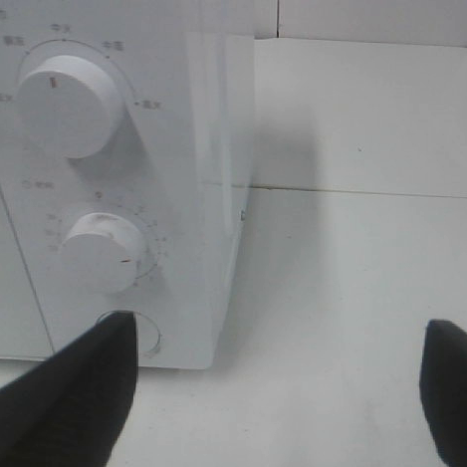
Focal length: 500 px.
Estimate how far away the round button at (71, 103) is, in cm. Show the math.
Real size ≈ 4.0 cm
Endpoints: (34, 141), (104, 72)
Apparent size = √((104 - 34)² + (141 - 72)²) = 98 px
Depth = focal length · real size / apparent size = 500 · 4.0 / 98 = 20.4 cm
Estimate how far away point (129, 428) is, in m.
0.28
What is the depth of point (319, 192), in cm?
51.2
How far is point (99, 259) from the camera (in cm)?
23.4
